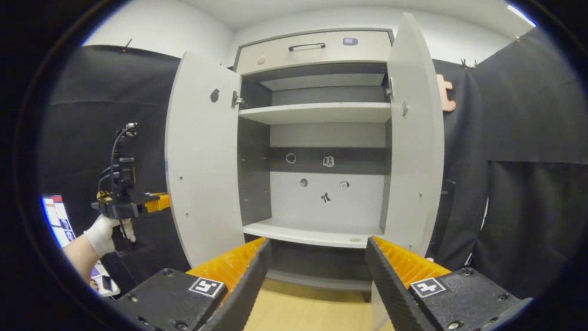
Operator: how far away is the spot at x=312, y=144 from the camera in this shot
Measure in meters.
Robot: 0.845
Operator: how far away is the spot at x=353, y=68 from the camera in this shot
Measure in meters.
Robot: 0.498
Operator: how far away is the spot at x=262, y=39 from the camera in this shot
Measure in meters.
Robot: 0.526
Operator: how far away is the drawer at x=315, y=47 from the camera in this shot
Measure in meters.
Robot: 0.473
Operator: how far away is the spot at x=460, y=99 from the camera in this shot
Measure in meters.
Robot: 0.739
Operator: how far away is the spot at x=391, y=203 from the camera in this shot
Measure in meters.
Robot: 0.431
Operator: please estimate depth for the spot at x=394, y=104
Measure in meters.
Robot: 0.405
